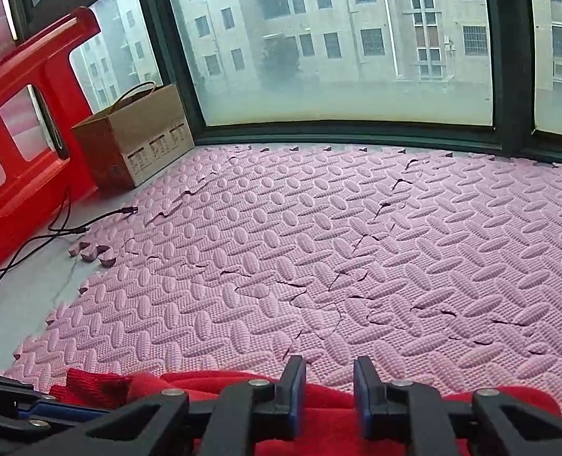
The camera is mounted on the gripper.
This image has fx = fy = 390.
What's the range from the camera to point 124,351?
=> roughly 300 millimetres
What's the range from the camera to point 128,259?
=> roughly 432 millimetres
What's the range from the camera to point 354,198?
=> roughly 413 millimetres
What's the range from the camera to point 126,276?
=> roughly 400 millimetres
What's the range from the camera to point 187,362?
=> roughly 273 millimetres
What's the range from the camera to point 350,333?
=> roughly 259 millimetres
